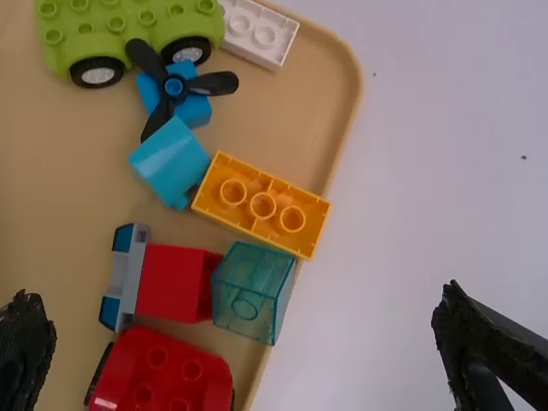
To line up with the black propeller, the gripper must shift left.
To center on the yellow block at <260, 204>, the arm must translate right.
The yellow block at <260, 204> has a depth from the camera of 20 centimetres.
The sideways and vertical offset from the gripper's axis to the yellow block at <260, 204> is 1 centimetre to the right and 3 centimetres down.
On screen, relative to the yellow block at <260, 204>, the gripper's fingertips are lower.
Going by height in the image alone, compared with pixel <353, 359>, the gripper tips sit higher.
